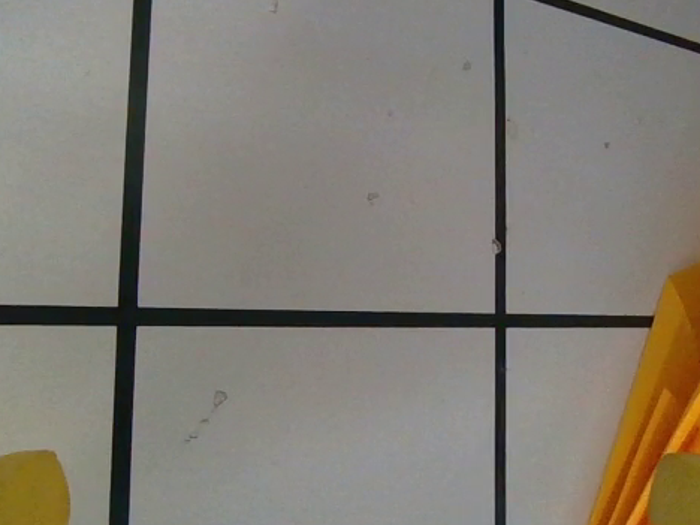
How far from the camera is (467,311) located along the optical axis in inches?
6.41

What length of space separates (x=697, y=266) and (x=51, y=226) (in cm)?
20.2

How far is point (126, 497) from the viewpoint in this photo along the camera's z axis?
122mm

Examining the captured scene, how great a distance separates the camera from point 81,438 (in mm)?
119

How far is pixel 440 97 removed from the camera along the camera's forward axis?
164 mm

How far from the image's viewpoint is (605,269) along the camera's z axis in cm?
18.7

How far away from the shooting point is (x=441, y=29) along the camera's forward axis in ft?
0.543

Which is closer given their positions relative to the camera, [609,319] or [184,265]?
[184,265]

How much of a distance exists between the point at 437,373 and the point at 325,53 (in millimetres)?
88

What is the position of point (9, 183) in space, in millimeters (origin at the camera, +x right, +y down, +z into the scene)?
(-68, -16, 117)

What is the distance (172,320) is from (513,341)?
0.095m

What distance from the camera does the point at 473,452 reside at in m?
0.160

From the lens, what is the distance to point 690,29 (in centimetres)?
21.4

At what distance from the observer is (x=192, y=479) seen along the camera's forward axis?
12.8cm

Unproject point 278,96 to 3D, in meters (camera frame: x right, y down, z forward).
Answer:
(-0.017, -0.040, 0.143)

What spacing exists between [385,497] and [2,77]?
0.128 m

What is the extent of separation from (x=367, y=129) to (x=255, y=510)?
0.316ft

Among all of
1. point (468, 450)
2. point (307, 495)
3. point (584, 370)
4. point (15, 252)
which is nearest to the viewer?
point (15, 252)

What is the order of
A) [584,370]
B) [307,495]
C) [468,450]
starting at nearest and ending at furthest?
[307,495], [468,450], [584,370]

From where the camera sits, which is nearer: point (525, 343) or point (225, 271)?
point (225, 271)

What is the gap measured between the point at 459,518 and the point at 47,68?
14.7cm

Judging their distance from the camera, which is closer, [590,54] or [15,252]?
[15,252]

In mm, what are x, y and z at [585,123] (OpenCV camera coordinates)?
(75, -44, 188)
